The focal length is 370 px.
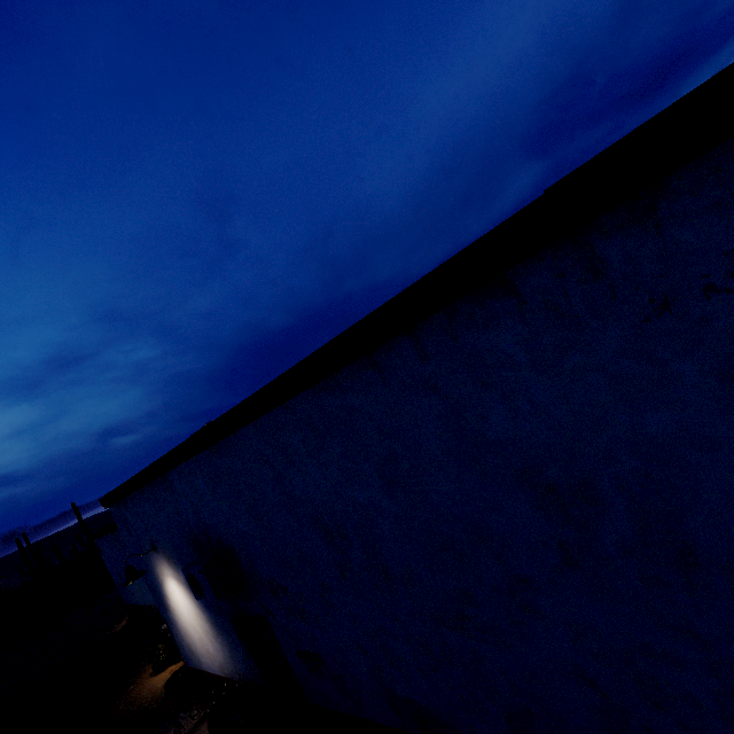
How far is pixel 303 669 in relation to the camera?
17.3 feet

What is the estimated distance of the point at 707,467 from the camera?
2.03 m

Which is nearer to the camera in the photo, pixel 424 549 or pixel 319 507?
pixel 424 549

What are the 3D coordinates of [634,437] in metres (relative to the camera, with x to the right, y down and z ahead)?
(1.60, 0.42, 2.19)

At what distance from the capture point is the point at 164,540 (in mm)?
7047

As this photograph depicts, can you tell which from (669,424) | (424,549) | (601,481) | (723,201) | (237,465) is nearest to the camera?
(723,201)

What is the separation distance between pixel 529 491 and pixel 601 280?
4.95 ft

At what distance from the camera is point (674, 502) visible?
216 centimetres

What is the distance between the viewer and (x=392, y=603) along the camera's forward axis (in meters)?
3.81

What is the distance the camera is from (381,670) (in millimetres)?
4223

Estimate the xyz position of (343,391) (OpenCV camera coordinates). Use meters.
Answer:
(-0.22, 0.23, 3.41)

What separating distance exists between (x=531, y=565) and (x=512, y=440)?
1026mm

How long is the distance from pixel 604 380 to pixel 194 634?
9046mm

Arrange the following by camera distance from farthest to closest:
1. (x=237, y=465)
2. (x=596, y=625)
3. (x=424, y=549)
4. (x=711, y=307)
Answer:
1. (x=237, y=465)
2. (x=424, y=549)
3. (x=596, y=625)
4. (x=711, y=307)

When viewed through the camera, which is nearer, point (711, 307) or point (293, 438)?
point (711, 307)

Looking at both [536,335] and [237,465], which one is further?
[237,465]

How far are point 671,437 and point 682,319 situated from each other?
2.21 ft

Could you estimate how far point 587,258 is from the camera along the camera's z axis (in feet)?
6.84

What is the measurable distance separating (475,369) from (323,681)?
16.8 feet

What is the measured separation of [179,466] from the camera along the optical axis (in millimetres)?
5805

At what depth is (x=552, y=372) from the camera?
7.71 feet

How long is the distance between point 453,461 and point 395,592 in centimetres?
178

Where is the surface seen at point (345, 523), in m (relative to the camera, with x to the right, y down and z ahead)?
(-0.22, 1.66, 3.89)
